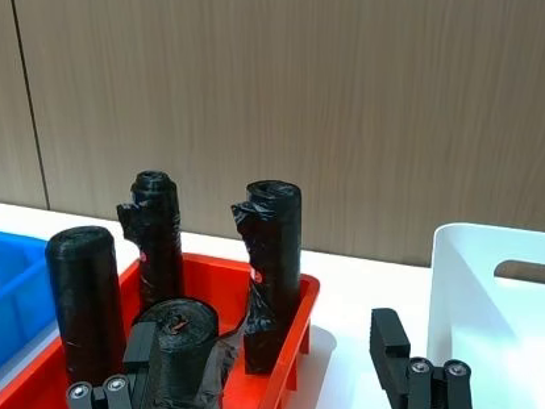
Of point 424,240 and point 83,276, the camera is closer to point 83,276.
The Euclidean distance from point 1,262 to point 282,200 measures 13.0 in.
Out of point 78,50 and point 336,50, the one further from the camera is point 78,50.
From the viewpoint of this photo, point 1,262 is 21.4 in away.
